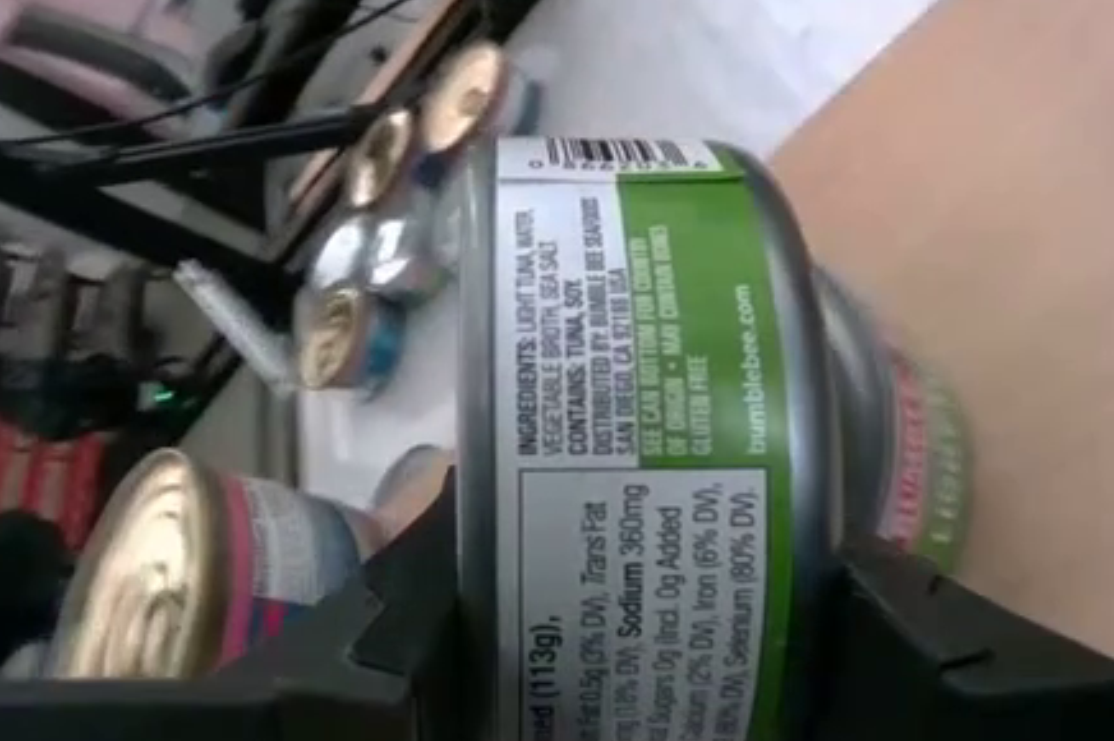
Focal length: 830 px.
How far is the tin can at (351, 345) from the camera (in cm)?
60.8
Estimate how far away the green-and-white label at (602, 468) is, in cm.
7.2
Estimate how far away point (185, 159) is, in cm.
68.8
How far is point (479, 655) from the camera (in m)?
0.074
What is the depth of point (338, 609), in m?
0.070
